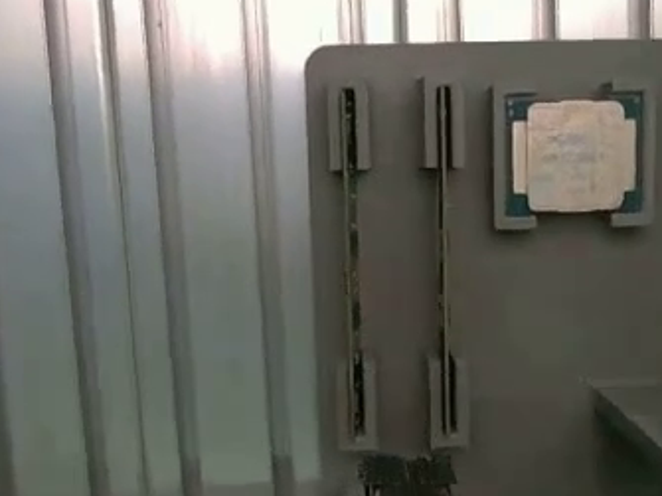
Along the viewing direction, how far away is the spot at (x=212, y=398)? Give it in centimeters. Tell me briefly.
In this image, the depth of the spot at (x=212, y=398) is roughly 33.5 centimeters.

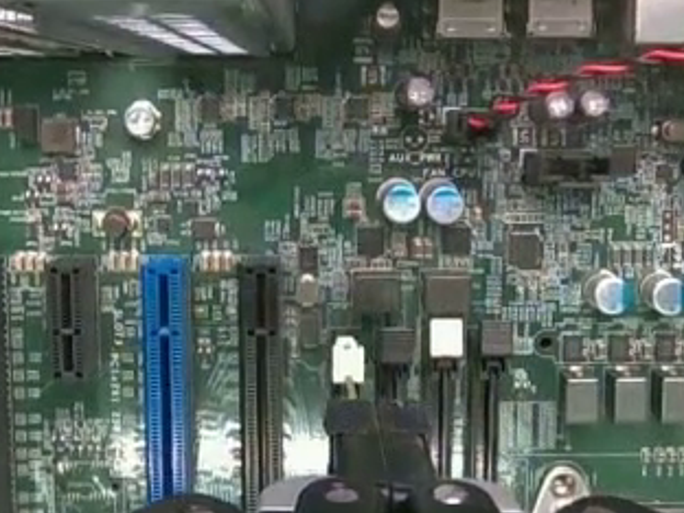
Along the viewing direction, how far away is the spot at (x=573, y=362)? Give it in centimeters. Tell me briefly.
In this image, the depth of the spot at (x=573, y=362) is roughly 19.6 centimeters.

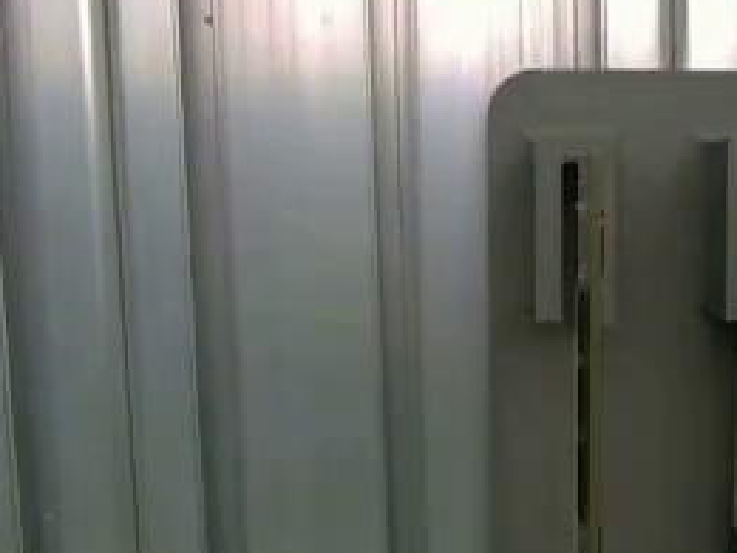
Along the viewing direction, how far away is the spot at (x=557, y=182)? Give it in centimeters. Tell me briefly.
In this image, the depth of the spot at (x=557, y=182) is roughly 20.7 centimeters.

